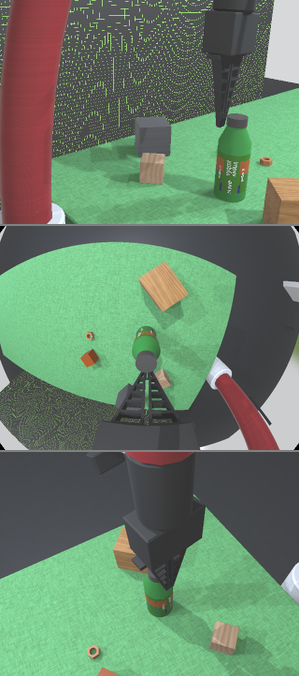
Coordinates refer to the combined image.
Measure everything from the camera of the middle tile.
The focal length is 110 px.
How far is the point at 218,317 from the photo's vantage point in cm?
26.1

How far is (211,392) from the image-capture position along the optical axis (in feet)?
4.643

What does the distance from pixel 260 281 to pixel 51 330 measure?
2062mm

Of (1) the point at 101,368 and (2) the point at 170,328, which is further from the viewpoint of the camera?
(1) the point at 101,368

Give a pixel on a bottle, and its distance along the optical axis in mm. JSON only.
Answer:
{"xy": [146, 349], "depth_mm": 165}

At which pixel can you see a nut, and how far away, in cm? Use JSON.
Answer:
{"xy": [87, 336], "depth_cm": 26.2}

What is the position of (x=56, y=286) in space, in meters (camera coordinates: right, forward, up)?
(-0.255, 0.217, 0.142)

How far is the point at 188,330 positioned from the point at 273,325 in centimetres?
218.0

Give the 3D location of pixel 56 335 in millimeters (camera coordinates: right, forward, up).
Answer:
(-279, 263, 8)

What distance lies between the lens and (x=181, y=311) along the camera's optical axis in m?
0.255

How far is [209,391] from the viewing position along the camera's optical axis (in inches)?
55.33

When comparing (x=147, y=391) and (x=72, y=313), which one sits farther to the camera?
(x=147, y=391)

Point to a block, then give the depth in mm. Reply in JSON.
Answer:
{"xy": [163, 286], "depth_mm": 178}

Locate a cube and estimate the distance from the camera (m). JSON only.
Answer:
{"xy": [162, 378], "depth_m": 0.271}

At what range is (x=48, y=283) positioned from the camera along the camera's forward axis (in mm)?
210

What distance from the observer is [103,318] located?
0.255m

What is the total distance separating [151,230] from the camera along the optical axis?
74.1 centimetres

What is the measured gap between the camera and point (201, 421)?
68.61 inches

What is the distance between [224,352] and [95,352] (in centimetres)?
142.7

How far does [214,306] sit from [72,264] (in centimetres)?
38.4
